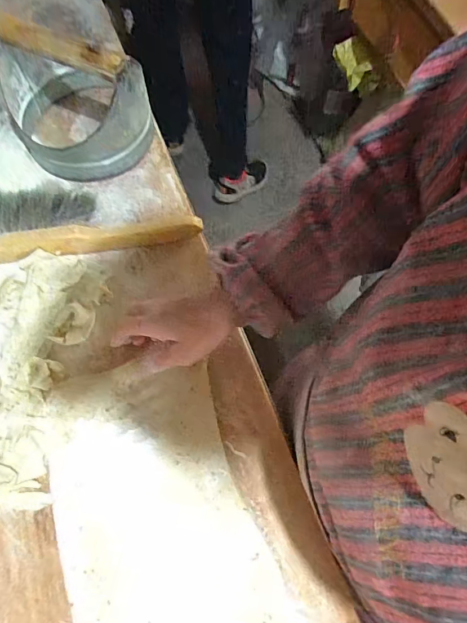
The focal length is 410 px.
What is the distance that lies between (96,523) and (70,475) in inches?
2.18

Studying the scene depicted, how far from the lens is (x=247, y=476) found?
0.414 metres

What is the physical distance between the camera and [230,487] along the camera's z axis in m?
0.398

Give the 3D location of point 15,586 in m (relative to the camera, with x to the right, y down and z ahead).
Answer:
(-0.210, 0.266, 0.368)

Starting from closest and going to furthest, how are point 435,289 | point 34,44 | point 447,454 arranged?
point 447,454 → point 435,289 → point 34,44

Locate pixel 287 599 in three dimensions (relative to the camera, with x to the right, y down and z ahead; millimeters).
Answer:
(51, 274, 358)

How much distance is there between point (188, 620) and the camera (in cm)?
34.9

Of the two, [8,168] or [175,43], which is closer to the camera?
[8,168]

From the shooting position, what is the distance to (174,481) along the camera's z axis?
401mm

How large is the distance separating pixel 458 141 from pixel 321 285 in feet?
0.516

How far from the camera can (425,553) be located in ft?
0.653

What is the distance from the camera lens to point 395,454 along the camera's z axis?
9.25 inches

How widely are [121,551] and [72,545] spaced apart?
1.88 inches

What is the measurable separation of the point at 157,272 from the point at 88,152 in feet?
0.585

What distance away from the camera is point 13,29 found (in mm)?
516

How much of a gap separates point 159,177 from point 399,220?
361mm

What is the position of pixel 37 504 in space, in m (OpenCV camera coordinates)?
(-0.200, 0.199, 0.399)

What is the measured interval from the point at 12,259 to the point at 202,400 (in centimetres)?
29.2

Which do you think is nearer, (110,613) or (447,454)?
(447,454)

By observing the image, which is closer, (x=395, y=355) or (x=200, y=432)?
(x=395, y=355)

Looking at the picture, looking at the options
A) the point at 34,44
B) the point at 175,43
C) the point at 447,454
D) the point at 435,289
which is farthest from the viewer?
the point at 175,43

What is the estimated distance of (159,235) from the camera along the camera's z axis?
532mm

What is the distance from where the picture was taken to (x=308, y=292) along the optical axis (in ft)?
1.276
